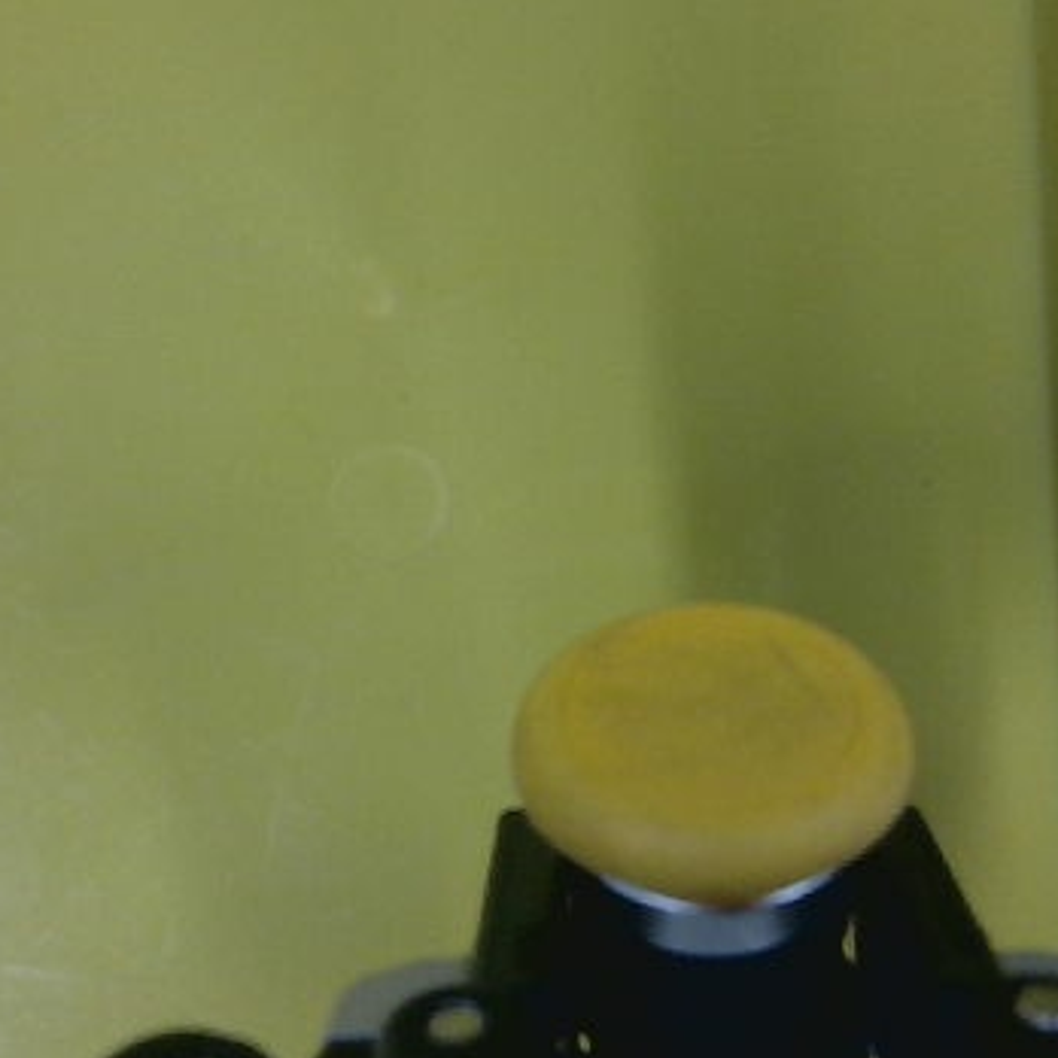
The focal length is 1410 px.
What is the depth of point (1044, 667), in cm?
20.6
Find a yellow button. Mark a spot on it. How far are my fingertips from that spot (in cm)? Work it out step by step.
Where the fingertips would meet: at (709, 895), depth ≈ 16.0 cm
Yellow button: at (709, 752), depth ≈ 13.7 cm
Ahead = object depth - fingertip depth = 13.7 - 16.0 = -2.3 cm
Right of the fingertips ≈ -0.2 cm
Down from the fingertips ≈ -2.2 cm
Total distance = √(ahead² + right² + down²) = √((-2.3)² + (-0.2)² + (-2.2)²) = 3.2 cm
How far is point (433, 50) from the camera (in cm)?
19.0
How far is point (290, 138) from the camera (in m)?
0.190
